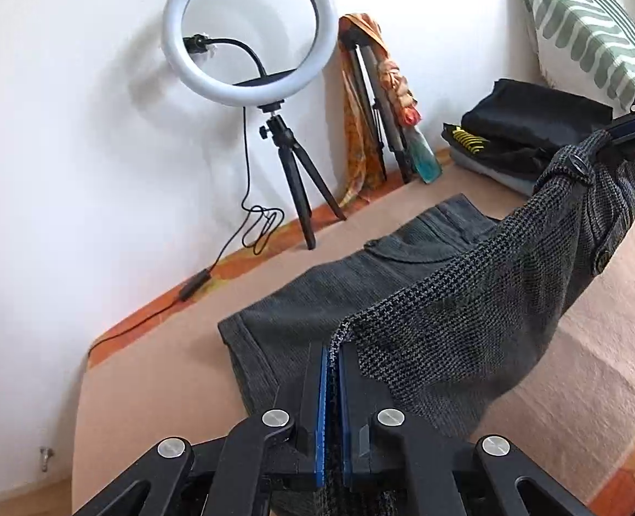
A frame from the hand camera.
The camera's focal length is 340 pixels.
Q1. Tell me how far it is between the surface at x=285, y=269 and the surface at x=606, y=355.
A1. About 43.3 centimeters

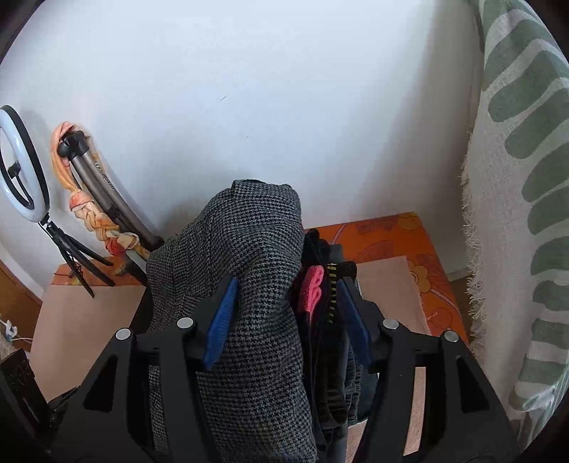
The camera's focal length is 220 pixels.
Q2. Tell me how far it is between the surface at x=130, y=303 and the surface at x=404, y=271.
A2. About 47.2 centimeters

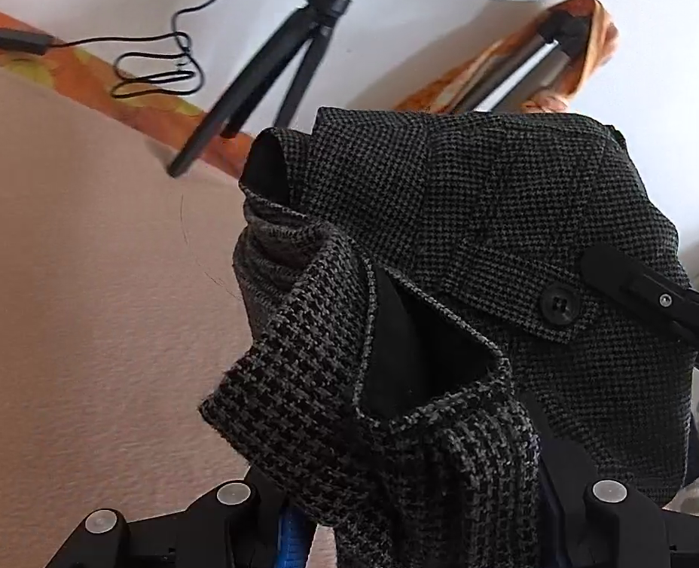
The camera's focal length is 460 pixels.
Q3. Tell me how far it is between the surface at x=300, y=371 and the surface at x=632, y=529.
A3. About 6.3 centimeters

